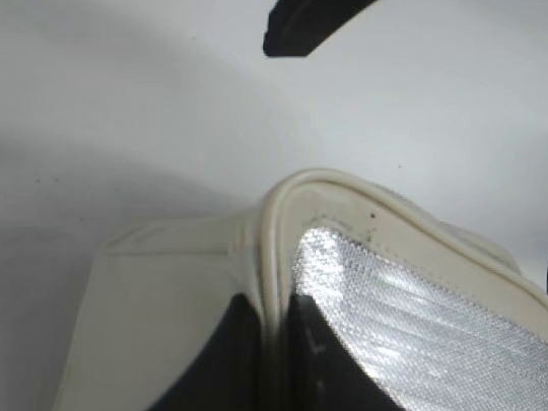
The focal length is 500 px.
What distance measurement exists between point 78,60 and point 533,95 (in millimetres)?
365

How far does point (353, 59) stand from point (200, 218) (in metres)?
0.176

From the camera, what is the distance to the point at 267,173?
12.41 inches

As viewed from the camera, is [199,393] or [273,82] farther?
[273,82]

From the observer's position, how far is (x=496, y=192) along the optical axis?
38.4 cm

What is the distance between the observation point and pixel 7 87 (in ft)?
0.887

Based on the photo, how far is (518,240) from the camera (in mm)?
378

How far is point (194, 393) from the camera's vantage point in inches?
3.04

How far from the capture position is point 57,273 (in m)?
0.254

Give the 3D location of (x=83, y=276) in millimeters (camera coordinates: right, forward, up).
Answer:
(-99, 258, -37)

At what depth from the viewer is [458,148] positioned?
383 millimetres

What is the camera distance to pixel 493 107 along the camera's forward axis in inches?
16.17

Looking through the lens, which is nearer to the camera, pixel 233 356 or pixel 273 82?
pixel 233 356

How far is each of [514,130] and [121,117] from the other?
1.012ft

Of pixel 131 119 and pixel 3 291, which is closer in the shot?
pixel 3 291

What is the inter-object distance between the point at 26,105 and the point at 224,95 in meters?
0.116

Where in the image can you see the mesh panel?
(423, 320)

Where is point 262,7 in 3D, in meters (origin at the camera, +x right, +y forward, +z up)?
(-0.008, 0.352, 0.140)
